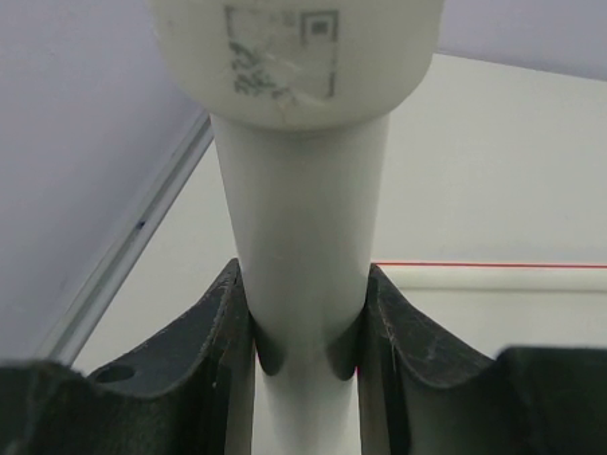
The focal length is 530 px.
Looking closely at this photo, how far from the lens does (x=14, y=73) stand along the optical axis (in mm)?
372

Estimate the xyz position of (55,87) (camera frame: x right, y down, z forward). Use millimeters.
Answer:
(-194, -109, 412)

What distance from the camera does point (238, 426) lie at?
0.338ft

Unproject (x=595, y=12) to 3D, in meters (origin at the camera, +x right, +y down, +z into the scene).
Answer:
(0.316, -0.233, 0.550)

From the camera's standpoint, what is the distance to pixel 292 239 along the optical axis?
9.1 centimetres

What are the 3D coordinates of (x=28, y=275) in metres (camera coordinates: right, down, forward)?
(-0.225, 0.039, 0.437)

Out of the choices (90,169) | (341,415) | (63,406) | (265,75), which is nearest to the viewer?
(63,406)

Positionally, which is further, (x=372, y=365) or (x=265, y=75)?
(x=372, y=365)

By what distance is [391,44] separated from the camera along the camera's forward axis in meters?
0.06

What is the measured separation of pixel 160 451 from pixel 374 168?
5.1 cm

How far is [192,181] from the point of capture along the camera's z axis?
1.717 feet

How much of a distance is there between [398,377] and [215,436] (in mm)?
29

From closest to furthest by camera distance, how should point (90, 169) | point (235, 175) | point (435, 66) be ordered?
point (235, 175)
point (90, 169)
point (435, 66)

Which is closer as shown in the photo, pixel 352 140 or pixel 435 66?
pixel 352 140

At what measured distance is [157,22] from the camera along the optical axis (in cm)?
6.6

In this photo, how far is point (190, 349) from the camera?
0.09 metres

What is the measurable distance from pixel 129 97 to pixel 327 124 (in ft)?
1.58

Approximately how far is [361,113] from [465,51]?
63.5 centimetres

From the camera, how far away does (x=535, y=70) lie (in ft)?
2.00

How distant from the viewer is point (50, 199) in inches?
17.27

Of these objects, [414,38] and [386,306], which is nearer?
[414,38]

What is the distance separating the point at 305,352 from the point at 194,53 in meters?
0.07
